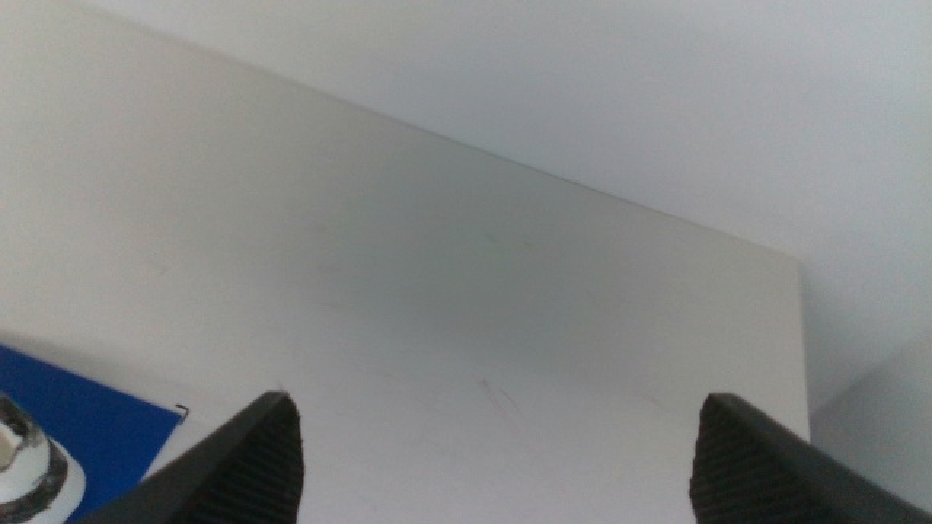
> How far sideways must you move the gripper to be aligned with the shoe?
Left 207 millimeters
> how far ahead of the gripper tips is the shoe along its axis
Approximately 156 millimeters
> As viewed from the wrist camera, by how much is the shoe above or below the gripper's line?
Down 136 millimeters
